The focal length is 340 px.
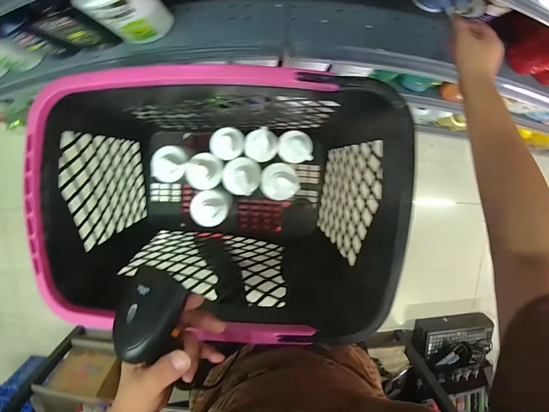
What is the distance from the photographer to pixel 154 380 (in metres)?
0.262

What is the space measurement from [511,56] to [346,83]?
41.5 cm

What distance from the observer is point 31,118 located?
0.390m

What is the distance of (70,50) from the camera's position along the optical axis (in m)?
0.455

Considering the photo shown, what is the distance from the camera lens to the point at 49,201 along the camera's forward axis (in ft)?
1.477

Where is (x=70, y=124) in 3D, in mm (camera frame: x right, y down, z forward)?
(-387, -166, 545)

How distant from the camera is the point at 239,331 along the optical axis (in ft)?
1.517

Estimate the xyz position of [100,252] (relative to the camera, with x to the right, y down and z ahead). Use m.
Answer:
(-0.353, 0.085, 0.614)

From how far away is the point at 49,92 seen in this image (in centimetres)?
39.6

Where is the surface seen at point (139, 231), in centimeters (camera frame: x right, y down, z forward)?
(-33.5, 5.7, 78.7)

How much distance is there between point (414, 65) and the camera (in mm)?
549

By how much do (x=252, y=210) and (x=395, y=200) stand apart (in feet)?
1.593

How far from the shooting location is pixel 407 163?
42.9 cm

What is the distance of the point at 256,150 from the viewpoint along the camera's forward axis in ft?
2.142

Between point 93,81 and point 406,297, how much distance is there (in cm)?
160.5
